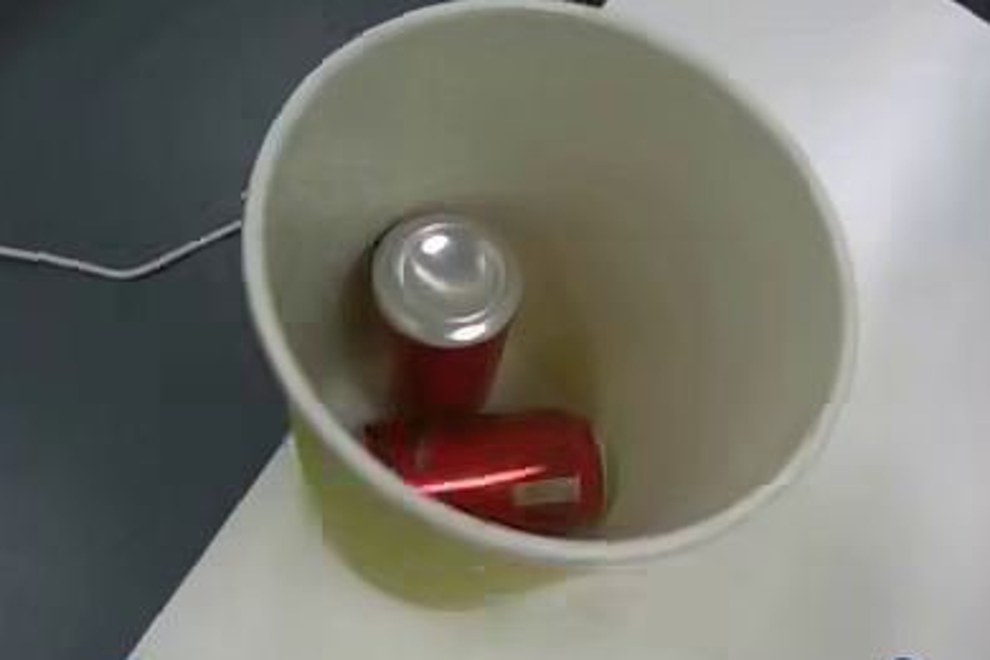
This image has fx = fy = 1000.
Question: Do you know how wide the can located at (448, 305) is? [cm] No need to be exact.
Answer: 6 cm

Question: Measure the can located at (448, 305) for me, longest side. [cm] No need to be exact.
Answer: 9 cm

